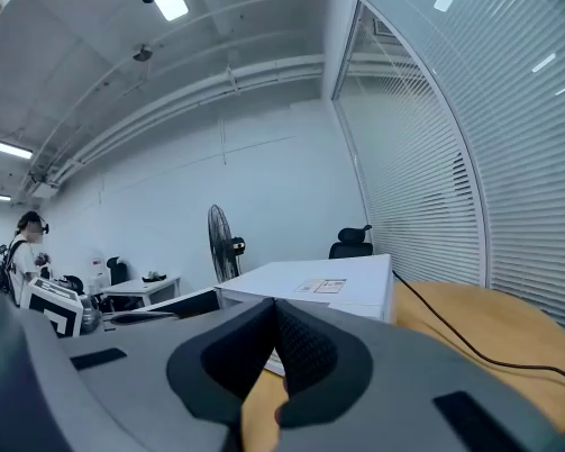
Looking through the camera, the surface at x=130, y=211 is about 2.0 meters away.
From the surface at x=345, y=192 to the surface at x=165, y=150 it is 2.5 meters.
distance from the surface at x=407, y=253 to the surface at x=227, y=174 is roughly 2.0 meters
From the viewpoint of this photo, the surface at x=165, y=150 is 2.0 meters away.
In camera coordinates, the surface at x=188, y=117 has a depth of 2.0 meters.
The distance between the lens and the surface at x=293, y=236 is 1.9 meters.
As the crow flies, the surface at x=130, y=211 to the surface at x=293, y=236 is 2.5 meters.
